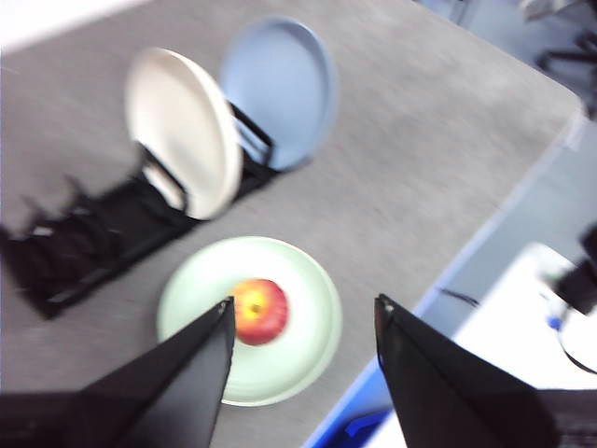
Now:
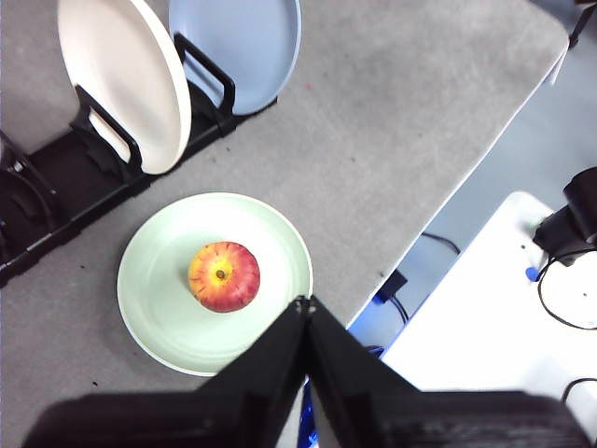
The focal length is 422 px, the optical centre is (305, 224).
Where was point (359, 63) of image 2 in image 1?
[384, 127]
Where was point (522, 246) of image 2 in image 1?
[542, 295]
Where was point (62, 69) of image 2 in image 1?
[123, 129]
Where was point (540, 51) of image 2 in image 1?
[555, 118]
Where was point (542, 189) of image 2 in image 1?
[572, 253]
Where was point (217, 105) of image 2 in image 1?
[258, 162]
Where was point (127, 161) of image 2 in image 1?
[177, 207]
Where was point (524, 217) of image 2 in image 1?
[543, 267]
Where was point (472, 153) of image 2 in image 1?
[492, 208]
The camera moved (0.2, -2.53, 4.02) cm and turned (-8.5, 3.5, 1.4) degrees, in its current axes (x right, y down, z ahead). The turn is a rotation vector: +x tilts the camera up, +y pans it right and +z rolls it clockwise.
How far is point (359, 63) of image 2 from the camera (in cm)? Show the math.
Same point in image 1: (384, 127)
Lens distortion: small
With the camera's turn undone = (384, 127) rotated by (8.5, -3.5, -1.4) degrees = (357, 58)
Disparity in y = 58 − 63 = -5 px, too small to triangulate
Depth by eye ≈ 64.2 cm
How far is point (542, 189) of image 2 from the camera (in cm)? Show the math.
Same point in image 1: (572, 253)
Lens distortion: small
With the camera's turn undone = (572, 253) rotated by (8.5, -3.5, -1.4) degrees = (538, 184)
Disparity in y = 184 − 189 = -5 px, too small to triangulate
Depth by eye ≈ 160.3 cm
